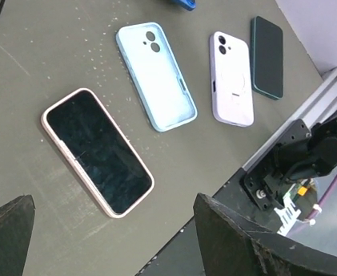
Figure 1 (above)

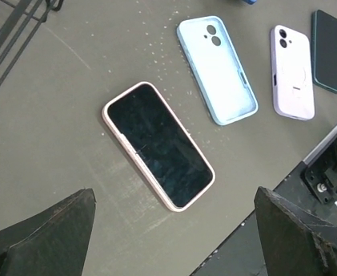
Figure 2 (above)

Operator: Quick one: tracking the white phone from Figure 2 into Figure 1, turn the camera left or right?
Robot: left
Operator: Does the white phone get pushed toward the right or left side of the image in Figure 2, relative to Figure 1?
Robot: right
